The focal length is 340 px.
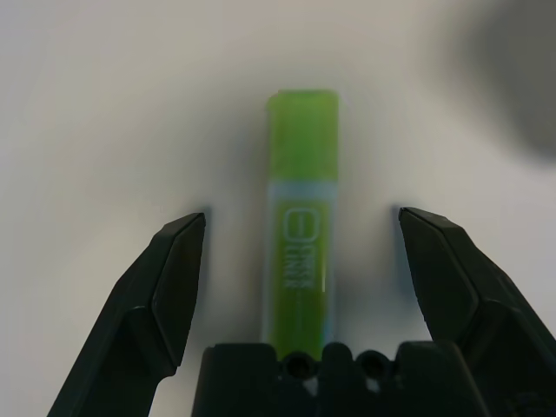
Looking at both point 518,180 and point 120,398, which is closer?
point 120,398

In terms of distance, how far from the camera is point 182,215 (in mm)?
128

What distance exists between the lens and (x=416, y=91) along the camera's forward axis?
0.125 m

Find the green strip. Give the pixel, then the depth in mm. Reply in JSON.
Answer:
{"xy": [301, 217], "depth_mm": 116}

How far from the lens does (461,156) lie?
0.121m

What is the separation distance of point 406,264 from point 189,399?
0.294 feet

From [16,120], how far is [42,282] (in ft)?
0.222

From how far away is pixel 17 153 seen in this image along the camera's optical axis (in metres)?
0.138

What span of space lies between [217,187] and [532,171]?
4.38 inches

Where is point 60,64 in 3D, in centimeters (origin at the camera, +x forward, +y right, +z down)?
(14.1, -9.1, -6.0)

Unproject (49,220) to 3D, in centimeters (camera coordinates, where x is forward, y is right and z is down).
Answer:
(13.3, -9.0, 0.4)

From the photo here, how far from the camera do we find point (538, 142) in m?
0.119

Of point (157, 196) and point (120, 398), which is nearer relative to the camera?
point (120, 398)

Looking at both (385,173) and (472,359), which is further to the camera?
(385,173)

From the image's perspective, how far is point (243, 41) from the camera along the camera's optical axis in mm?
134

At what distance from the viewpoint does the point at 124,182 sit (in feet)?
0.433

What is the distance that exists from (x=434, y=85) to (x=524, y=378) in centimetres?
9.8

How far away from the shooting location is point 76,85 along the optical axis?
5.47 inches
